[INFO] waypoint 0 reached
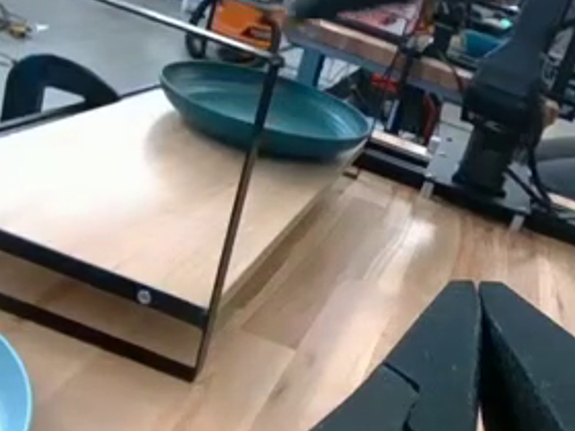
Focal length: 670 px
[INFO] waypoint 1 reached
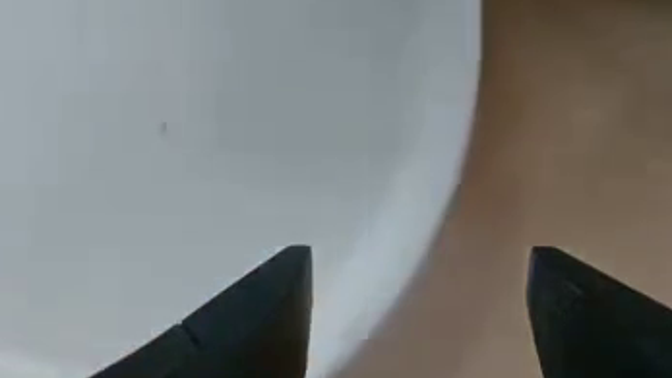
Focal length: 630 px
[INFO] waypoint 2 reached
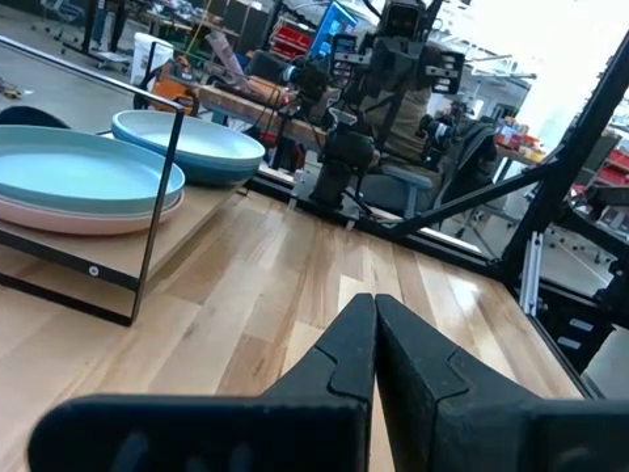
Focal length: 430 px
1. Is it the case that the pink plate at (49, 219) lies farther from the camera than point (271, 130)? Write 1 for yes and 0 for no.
0
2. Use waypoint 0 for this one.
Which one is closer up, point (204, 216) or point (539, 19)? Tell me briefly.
Point (204, 216), it seems.
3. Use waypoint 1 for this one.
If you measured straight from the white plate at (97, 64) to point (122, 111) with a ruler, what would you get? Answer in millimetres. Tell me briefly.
Around 12 millimeters.
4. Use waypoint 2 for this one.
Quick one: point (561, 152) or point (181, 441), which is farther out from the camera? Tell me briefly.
Point (561, 152), I'd say.
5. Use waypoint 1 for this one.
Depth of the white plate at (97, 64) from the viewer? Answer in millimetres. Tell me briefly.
About 144 millimeters.
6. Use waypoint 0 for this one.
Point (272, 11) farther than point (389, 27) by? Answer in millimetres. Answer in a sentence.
The gap is 2817 millimeters.
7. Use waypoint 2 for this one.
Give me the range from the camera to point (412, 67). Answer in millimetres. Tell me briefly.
Approximately 526 millimeters.
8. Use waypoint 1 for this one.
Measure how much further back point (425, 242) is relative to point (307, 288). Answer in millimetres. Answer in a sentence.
It's 31 millimeters farther away.
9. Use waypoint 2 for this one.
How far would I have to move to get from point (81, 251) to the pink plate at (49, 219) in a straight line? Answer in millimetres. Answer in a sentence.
They're about 35 millimeters apart.
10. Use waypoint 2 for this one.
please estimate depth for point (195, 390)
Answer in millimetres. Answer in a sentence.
Point (195, 390) sits about 317 millimeters away.
